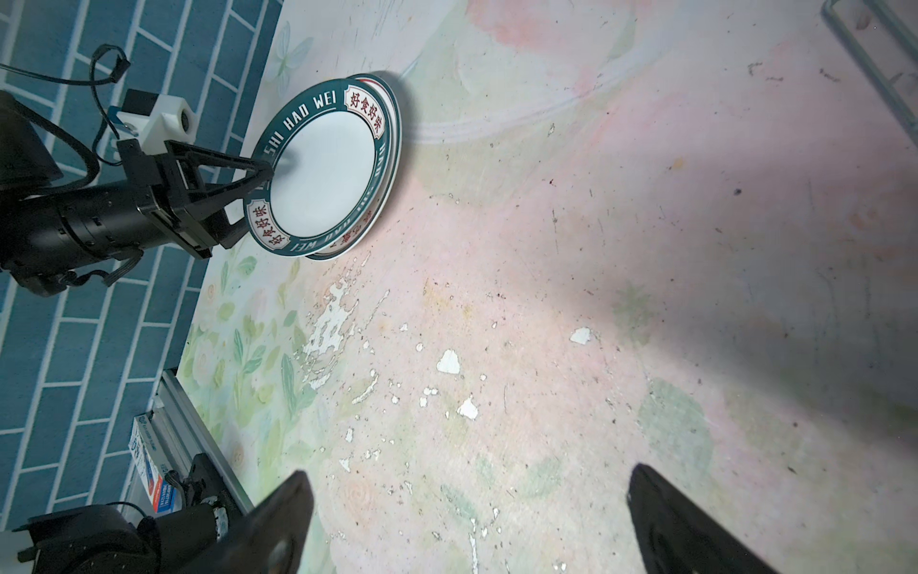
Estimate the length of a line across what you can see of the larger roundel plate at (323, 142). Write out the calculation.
Physical size ~ 18.3 cm
Edge pixels: (265, 247), (367, 88)
Size in pixels = sqrt((367 - 265)**2 + (247 - 88)**2) = 189 px
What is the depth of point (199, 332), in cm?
49.5
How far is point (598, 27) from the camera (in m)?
0.218
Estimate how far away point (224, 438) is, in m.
0.418
